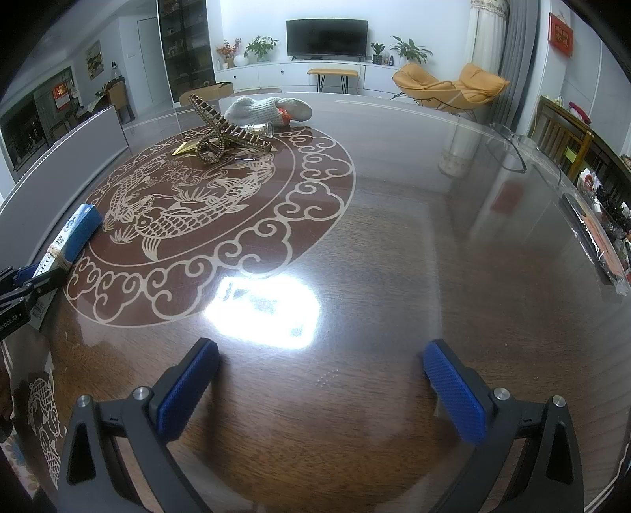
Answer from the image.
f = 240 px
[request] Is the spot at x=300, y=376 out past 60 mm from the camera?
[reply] Yes.
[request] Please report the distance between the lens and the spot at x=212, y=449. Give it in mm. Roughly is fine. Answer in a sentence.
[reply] The spot at x=212, y=449 sits about 81 mm away.
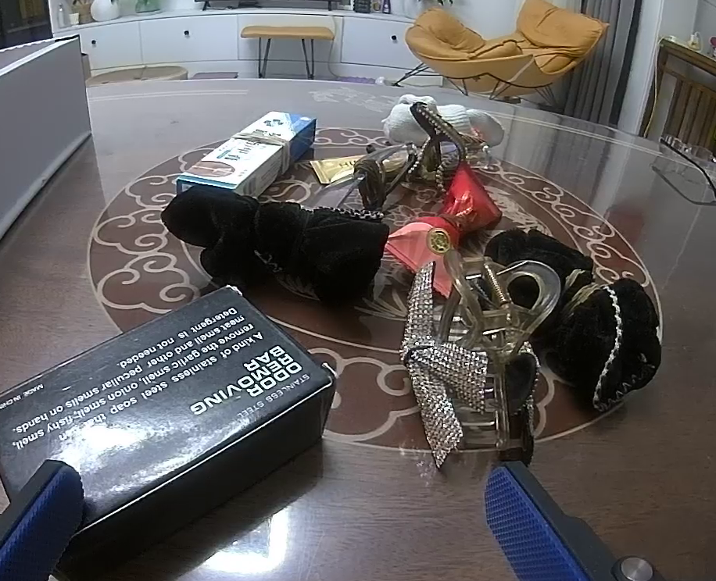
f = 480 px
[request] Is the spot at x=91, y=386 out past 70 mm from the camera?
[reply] Yes.
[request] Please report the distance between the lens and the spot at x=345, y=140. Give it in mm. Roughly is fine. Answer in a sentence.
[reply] The spot at x=345, y=140 sits about 398 mm away.
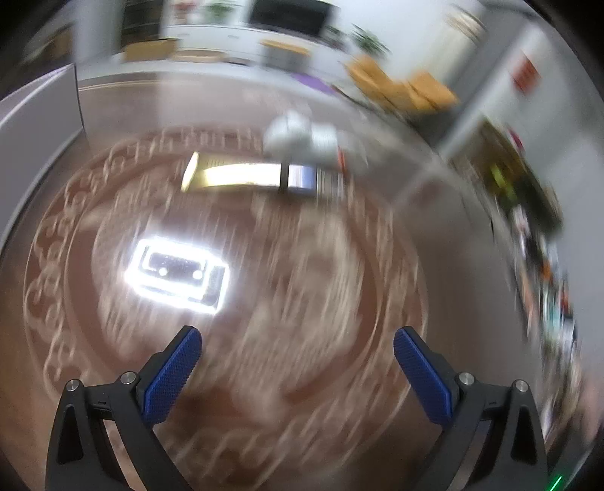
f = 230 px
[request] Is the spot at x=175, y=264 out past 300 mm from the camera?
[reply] No.
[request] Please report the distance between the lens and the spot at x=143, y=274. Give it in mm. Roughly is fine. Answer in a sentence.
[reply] The spot at x=143, y=274 sits about 124 mm away.
